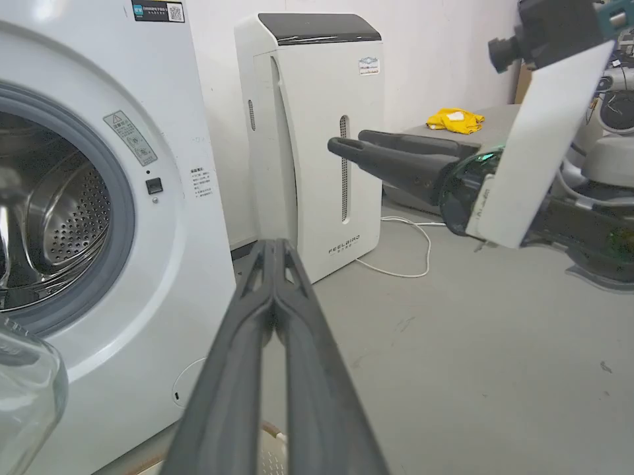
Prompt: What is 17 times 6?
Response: 17 times 6 is 102.

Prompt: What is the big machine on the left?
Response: A front-loading washing machine

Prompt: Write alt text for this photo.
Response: A robot gripper reaches into a room with a front-loading washing machine, a white upright appliance and another robot arm.

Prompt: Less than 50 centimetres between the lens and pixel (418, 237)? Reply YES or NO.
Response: NO

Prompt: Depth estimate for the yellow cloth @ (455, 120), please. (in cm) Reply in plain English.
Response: Measured from the camera, the yellow cloth @ (455, 120) is 142.3 centimetres away.

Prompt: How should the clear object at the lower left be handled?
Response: Grip it gently and steadily, since it may be slippery or easy to crack or dent.

